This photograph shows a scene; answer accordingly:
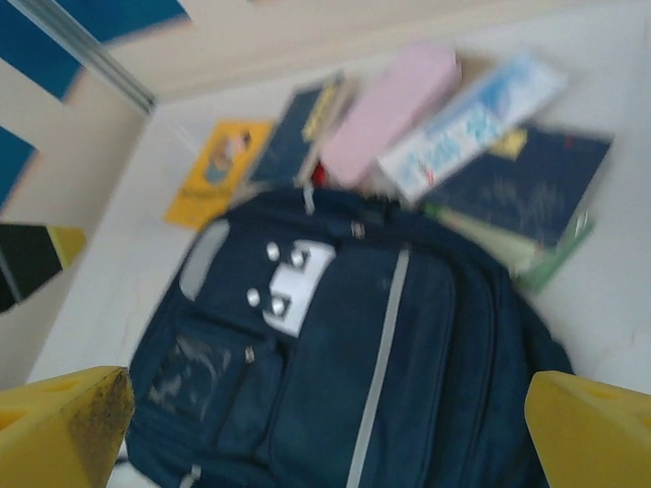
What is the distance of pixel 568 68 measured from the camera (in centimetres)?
46.9

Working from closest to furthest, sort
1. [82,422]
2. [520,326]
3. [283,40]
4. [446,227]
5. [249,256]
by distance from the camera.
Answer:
[82,422] < [520,326] < [446,227] < [249,256] < [283,40]

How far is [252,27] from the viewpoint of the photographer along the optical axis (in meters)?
0.689

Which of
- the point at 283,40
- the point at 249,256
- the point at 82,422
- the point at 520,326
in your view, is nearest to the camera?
the point at 82,422

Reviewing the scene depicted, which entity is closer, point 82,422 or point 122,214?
point 82,422

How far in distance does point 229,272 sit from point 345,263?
15.6 cm

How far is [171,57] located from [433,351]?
768 millimetres

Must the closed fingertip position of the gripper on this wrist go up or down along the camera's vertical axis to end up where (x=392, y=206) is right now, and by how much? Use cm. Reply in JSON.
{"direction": "up", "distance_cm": 7.5}

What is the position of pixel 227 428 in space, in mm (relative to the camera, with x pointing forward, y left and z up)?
(389, 93, -183)

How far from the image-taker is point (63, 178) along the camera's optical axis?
781mm

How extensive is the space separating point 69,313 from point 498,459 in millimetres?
705

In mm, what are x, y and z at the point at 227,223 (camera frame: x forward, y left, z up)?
(529, 126, 26)

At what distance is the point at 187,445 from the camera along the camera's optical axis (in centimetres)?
40.6

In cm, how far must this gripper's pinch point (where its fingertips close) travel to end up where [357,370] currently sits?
27.4

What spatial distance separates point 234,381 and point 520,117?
1.385ft

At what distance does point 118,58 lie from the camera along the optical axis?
0.836 meters

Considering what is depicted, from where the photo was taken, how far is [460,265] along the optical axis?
363 mm

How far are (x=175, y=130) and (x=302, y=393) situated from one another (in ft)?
2.070

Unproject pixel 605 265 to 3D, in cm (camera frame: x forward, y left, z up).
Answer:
(36.5, -26.2, -2.2)

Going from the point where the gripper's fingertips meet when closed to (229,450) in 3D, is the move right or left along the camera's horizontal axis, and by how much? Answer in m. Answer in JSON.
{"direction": "left", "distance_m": 0.091}

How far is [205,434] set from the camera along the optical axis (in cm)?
39.1

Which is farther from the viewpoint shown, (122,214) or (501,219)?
(122,214)

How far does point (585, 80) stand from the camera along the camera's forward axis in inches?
17.79

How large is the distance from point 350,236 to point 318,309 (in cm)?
9.2

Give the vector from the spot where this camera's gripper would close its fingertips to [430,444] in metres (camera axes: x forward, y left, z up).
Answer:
(0.211, -0.082, -0.122)

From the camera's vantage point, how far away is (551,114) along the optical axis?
454mm

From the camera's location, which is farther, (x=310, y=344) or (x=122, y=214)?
(x=122, y=214)
